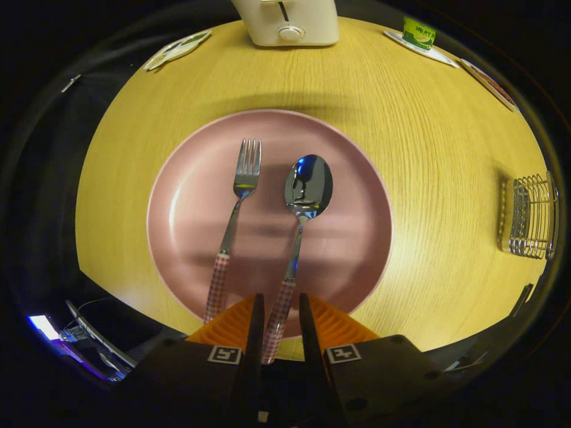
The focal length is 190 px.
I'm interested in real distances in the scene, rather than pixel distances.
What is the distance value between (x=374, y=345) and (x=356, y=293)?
0.073 meters

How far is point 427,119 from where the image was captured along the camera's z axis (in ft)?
0.478

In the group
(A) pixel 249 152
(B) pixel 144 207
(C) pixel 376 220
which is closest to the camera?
(C) pixel 376 220

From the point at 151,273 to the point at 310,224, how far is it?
0.658 feet

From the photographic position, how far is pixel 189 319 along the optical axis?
7.05 inches

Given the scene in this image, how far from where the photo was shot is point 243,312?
0.360 feet

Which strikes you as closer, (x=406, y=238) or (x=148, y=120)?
(x=406, y=238)

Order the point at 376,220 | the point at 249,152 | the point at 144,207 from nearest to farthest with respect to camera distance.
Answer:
the point at 376,220 < the point at 249,152 < the point at 144,207

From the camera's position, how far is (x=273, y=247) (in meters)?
0.162

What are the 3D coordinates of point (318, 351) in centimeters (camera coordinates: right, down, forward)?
(1.5, 7.2, 6.7)

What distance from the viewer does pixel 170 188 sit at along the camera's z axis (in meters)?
0.167

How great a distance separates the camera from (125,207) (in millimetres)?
199

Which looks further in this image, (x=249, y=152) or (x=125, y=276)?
(x=125, y=276)

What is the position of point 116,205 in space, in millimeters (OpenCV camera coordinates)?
(-242, -18, 203)

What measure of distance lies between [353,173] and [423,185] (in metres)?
0.074

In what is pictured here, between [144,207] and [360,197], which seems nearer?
[360,197]

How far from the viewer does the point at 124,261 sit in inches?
7.71

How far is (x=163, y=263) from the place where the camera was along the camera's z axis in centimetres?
15.9

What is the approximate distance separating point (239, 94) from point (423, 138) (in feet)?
0.687

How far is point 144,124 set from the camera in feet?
0.678

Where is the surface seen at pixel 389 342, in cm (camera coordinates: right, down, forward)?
(4.8, 6.6, 6.0)

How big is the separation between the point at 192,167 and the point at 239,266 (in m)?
0.117

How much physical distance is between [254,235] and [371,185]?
107 mm
